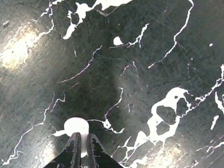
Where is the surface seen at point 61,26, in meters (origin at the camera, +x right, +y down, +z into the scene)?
(-0.034, -0.038, 0.156)

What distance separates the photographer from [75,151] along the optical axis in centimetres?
11.3

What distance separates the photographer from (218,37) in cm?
16.8

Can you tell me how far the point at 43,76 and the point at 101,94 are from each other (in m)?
0.04

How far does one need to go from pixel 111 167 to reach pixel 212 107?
11.0cm

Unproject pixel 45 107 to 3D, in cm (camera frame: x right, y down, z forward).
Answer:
(-4.7, 1.7, 15.9)

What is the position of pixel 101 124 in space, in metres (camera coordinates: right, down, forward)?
(-0.008, 0.029, 0.164)

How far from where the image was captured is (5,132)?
157 mm

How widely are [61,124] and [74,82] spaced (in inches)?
1.23

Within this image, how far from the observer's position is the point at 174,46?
0.17 metres

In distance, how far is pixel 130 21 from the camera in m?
0.16

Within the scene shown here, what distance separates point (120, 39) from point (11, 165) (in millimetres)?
120

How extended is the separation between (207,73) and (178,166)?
0.07m

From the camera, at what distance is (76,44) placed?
0.519 feet

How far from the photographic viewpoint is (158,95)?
167 mm

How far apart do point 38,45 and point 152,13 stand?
79 millimetres

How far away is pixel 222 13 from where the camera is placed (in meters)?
0.17

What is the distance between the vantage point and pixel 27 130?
0.16 metres
